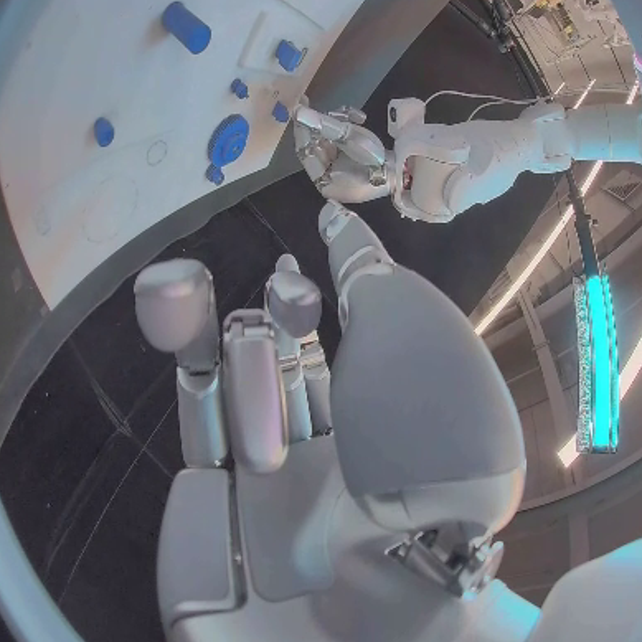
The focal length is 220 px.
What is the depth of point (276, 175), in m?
0.486
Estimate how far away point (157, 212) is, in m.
0.199
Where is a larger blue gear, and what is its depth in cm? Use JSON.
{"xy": [230, 137], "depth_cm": 22.1}
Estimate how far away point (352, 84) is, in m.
0.435
